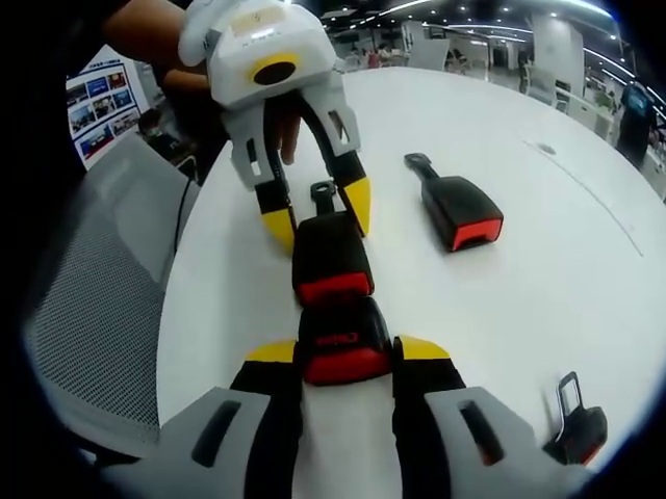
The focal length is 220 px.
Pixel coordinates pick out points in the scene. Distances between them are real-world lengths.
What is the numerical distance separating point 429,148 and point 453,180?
0.133 metres

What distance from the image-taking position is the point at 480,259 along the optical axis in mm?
149

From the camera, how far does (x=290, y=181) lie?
28.5 cm

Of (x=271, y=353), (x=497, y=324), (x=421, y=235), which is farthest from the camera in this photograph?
(x=421, y=235)

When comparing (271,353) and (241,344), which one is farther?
(241,344)

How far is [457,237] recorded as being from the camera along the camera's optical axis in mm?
148

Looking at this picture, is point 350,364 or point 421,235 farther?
point 421,235

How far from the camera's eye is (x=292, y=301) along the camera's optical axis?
0.162 meters

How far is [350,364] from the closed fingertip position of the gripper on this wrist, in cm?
1.9

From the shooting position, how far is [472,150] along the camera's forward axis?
26.0 cm

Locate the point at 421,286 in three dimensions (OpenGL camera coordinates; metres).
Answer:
(0.059, -0.028, -0.148)

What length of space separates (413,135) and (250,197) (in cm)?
27.4

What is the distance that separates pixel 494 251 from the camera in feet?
0.492

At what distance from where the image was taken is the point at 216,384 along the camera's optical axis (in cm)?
12.3

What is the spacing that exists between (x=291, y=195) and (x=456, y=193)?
0.184m

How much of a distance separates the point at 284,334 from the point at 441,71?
5.052 ft

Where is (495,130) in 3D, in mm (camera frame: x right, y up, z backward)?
(307, 229, -306)

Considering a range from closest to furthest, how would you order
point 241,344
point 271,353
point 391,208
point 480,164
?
point 271,353 → point 241,344 → point 391,208 → point 480,164

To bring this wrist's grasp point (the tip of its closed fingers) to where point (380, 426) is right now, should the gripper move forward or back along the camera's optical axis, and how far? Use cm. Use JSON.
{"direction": "back", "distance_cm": 3.3}

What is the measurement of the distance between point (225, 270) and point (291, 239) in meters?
0.083

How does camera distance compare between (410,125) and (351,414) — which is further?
(410,125)

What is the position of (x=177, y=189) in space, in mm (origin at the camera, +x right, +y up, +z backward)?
(-283, 100, -299)

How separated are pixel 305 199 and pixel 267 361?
195 millimetres

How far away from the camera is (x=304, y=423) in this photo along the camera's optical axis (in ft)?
0.328

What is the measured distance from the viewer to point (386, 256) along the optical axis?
172 millimetres

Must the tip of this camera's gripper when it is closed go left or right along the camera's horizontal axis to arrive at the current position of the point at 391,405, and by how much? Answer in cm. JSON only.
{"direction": "right", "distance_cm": 2.6}

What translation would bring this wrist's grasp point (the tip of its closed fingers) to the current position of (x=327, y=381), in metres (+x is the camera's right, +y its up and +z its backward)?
(-0.011, -0.013, 0.019)
